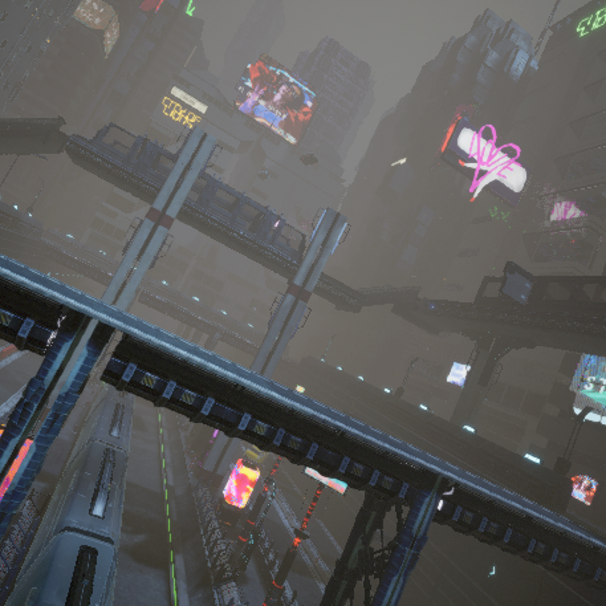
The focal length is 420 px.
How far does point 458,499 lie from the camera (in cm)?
1713

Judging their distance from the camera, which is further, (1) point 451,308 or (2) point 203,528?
(1) point 451,308

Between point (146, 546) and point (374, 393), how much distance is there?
2693 cm

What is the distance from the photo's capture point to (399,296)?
4510cm

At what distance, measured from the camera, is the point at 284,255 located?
39890 millimetres

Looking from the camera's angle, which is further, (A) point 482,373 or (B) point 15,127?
(A) point 482,373

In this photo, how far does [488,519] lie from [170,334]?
588 inches

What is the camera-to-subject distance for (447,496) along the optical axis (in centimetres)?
1724

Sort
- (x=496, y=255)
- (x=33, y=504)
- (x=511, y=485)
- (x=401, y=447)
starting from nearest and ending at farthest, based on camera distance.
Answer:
(x=401, y=447) → (x=33, y=504) → (x=511, y=485) → (x=496, y=255)

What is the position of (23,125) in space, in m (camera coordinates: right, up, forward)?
(-22.81, 14.46, 31.95)

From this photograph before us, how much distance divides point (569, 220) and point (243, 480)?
48613 millimetres

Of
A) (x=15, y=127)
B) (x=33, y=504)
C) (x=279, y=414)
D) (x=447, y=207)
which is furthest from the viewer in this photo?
(x=447, y=207)

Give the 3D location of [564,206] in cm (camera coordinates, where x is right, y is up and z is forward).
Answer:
(3315, 1259, 5651)

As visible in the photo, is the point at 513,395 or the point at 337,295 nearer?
the point at 337,295

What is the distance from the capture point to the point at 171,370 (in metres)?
13.0

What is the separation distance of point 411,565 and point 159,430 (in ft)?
122

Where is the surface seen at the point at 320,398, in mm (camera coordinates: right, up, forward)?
(1908, -11879, 54688)

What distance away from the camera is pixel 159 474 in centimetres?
3733

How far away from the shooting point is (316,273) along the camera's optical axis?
39804 millimetres

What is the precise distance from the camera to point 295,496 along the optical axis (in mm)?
46409

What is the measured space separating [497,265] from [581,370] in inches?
956

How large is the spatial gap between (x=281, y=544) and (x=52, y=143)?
37.9m

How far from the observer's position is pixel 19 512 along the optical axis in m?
21.6
